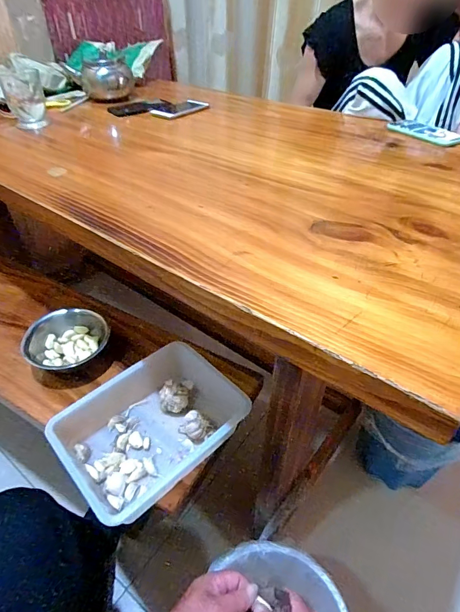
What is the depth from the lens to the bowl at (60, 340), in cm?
74.5
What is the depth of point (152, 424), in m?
0.577
